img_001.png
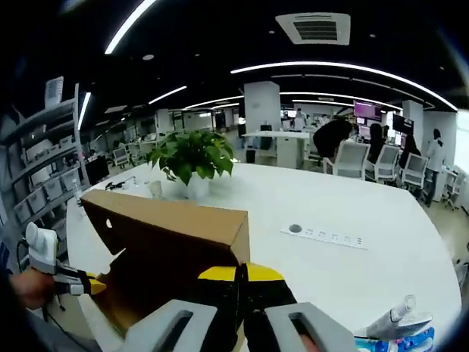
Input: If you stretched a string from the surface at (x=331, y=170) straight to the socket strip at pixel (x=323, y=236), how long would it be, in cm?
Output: 171.9 cm
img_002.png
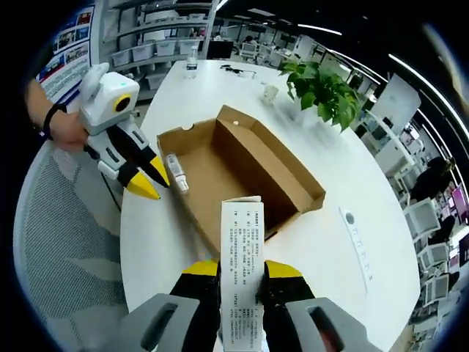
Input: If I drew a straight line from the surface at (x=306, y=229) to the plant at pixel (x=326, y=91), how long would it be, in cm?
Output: 47.1 cm
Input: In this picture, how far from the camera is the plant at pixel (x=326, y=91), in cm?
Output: 41.4 cm
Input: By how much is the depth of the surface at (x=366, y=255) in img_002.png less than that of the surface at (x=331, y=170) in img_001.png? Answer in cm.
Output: 146.0 cm
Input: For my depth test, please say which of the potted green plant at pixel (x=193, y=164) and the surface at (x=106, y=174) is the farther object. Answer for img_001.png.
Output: the surface at (x=106, y=174)
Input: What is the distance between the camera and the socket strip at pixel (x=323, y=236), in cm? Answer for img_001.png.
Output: 39.1 cm
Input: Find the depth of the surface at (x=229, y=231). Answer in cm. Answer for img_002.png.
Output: 9.5 cm
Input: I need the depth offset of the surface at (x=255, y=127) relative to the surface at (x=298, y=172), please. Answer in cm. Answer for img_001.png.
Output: 458.2 cm
